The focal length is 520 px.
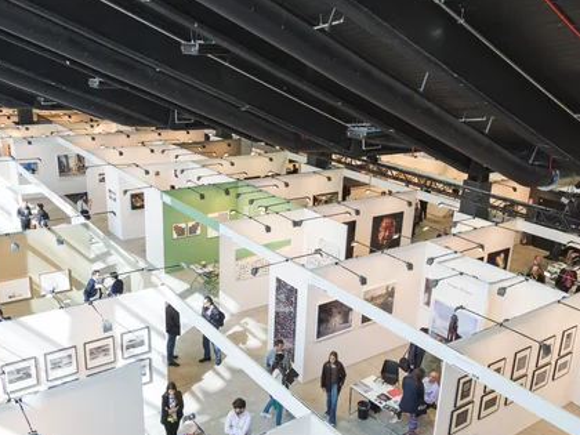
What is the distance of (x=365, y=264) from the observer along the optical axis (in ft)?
28.0

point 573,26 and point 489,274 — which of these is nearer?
point 573,26

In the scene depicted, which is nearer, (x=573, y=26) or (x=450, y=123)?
(x=573, y=26)

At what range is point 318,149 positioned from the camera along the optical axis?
14763mm

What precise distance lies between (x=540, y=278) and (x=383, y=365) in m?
3.98

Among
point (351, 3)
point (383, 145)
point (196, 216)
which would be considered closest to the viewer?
point (351, 3)

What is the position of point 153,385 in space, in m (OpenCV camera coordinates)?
(-1.97, 2.44, 7.52)

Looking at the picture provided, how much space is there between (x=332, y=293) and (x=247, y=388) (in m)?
2.21

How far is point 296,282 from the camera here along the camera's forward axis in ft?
27.1

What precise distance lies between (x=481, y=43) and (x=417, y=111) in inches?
68.7

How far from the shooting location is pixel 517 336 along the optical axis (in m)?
6.79

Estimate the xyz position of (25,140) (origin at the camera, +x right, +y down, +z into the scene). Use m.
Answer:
(-8.90, -2.60, 17.50)

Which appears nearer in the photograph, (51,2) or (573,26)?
(573,26)

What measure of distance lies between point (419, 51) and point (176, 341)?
252 inches

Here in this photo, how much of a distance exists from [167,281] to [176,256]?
68 cm

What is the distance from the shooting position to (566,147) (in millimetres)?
7986

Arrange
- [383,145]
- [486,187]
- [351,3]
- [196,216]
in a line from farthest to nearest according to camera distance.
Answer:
1. [383,145]
2. [486,187]
3. [196,216]
4. [351,3]

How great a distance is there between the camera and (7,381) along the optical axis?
6437mm

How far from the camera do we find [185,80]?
9.90 metres

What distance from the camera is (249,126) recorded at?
1288 centimetres

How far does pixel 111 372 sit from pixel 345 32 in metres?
4.93

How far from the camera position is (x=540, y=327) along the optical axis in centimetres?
708

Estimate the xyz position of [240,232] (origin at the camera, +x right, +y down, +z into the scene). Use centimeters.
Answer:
(-93, 29, 987)
